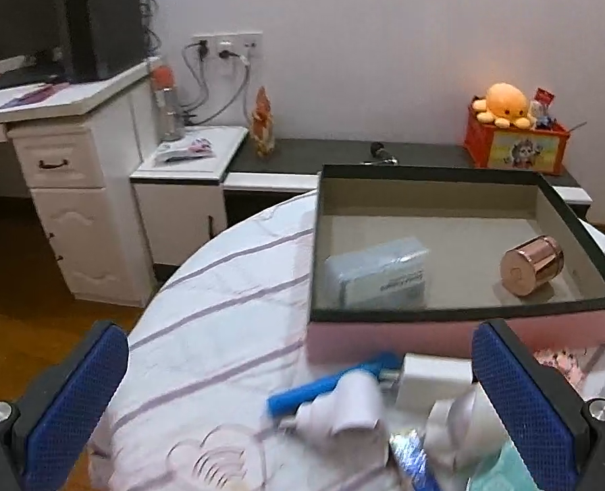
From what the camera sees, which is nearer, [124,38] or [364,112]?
[124,38]

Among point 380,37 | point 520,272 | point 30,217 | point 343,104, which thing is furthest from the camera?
point 30,217

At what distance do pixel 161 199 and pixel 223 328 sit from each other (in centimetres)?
98.5

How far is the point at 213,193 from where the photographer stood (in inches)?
47.36

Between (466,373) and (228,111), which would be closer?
(466,373)

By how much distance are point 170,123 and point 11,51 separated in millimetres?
734

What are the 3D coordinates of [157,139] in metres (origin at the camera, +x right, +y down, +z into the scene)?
(-0.507, -0.362, 1.359)

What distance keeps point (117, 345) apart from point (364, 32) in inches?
53.86

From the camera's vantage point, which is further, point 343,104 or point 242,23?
point 343,104

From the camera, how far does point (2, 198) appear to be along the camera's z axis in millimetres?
1844

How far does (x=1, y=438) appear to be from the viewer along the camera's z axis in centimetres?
5.7

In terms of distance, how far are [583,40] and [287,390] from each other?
61.88 inches

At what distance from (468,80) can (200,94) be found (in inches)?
37.81

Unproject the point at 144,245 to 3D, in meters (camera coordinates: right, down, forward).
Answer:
(-0.531, 0.006, 1.338)

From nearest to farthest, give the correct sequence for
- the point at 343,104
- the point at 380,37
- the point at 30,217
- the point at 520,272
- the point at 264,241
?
the point at 520,272 → the point at 264,241 → the point at 380,37 → the point at 343,104 → the point at 30,217

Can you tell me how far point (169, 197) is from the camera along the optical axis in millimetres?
1225

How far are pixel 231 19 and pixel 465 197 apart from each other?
1125mm

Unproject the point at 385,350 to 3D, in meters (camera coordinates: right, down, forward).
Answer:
(0.063, 0.080, 0.306)

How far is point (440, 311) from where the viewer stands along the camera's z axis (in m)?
0.28

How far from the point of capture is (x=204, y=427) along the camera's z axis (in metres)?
0.27

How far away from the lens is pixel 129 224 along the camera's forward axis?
122.5cm

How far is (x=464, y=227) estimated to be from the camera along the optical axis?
460mm

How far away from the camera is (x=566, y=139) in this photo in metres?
1.15
